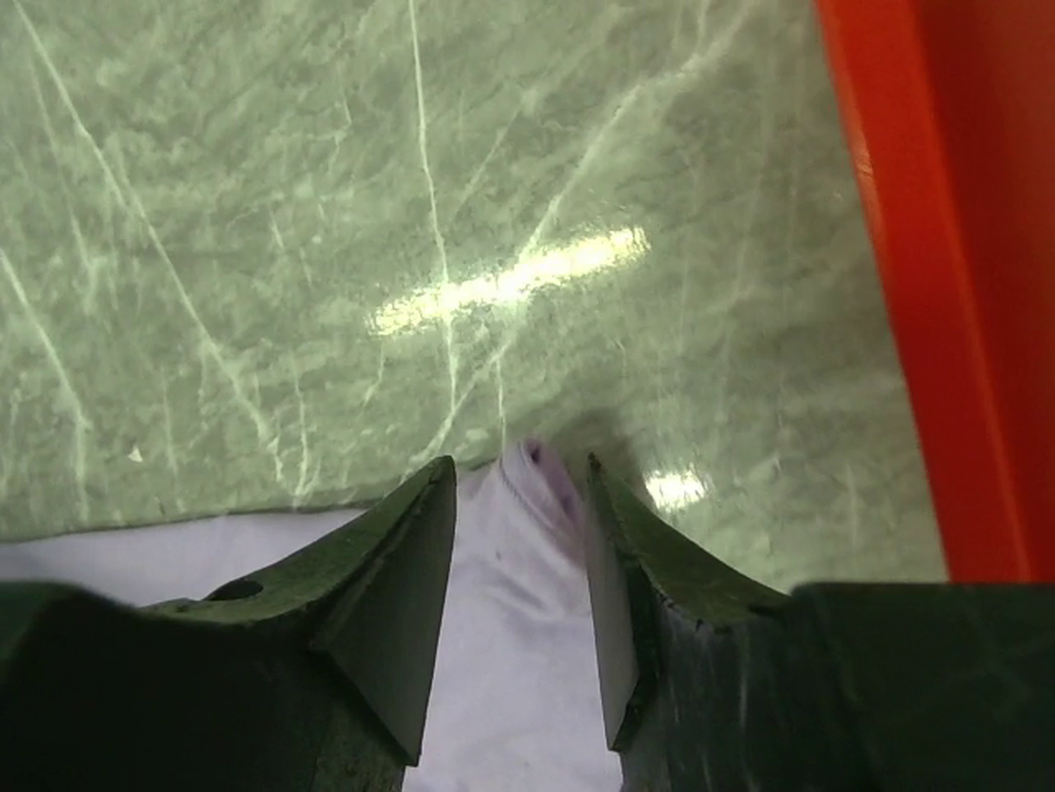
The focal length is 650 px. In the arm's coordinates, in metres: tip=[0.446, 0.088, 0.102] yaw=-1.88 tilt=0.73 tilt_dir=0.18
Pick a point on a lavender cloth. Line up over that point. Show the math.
Lavender cloth: at (515, 725)
Going straight down, the gripper lands at: (623, 389)
Gap right in the picture ~ -0.045 m
Gap up in the picture ~ -0.157 m
Picture right, in the arm's axes = (cos(yaw), sin(yaw)) = (cos(-1.88), sin(-1.88)) = (-0.304, -0.953)
Picture up, in the arm's axes = (-sin(yaw), cos(yaw)) = (0.953, -0.304)
Move = gap right * picture right + gap up * picture up = -0.045 * (-0.304, -0.953) + (-0.157) * (0.953, -0.304) = (-0.136, 0.091) m
Goal = tip + move = (0.446, 0.088) + (-0.136, 0.091) = (0.310, 0.179) m
Length of the move = sqrt((-0.136)**2 + 0.091**2) = 0.164 m
Lined up to begin with (within 0.02 m)? 0.164 >= 0.02, so no
